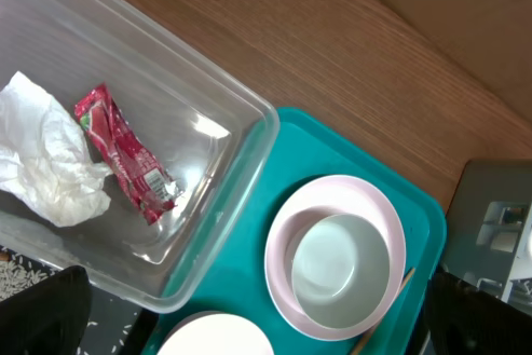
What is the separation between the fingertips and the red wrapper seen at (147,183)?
26.6 cm
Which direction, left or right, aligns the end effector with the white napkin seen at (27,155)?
left
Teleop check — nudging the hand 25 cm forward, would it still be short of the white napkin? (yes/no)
no
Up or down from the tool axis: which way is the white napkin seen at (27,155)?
down
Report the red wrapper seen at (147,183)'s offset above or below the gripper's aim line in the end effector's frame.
down by 9.6 cm
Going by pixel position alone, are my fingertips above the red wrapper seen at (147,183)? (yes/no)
no
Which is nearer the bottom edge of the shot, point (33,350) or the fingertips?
point (33,350)
